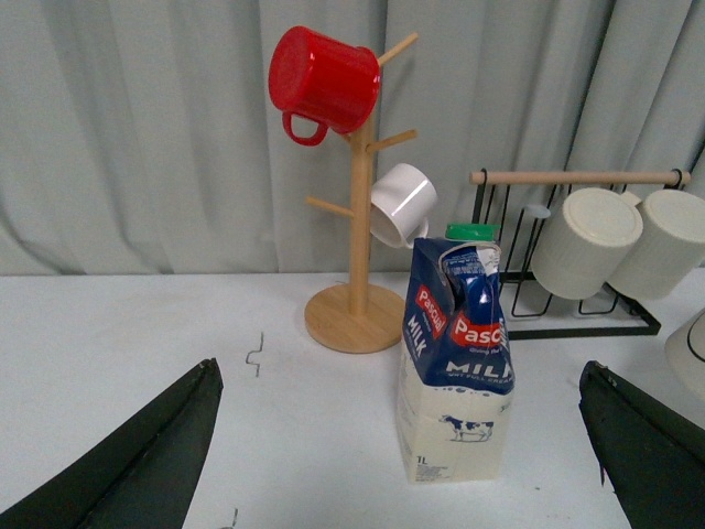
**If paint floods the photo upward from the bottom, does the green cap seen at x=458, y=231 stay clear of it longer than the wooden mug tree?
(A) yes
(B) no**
A

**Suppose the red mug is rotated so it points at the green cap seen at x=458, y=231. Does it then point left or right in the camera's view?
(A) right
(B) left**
A

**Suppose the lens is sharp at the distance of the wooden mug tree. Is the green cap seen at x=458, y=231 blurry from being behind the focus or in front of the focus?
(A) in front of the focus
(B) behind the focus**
A

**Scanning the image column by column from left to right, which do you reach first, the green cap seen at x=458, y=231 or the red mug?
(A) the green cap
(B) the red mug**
B

